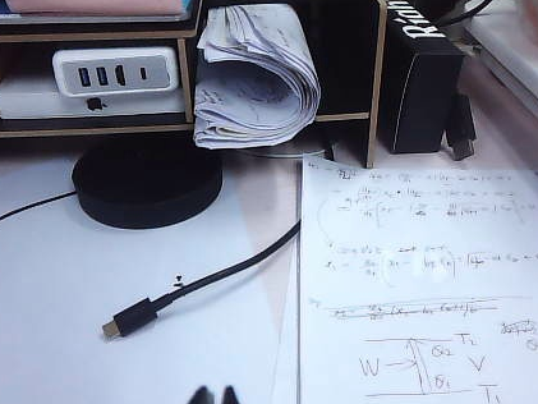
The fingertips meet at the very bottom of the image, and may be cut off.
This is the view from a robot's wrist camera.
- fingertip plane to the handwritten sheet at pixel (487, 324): 15cm
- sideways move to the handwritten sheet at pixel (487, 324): right by 11cm
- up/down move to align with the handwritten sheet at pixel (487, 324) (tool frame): down by 14cm
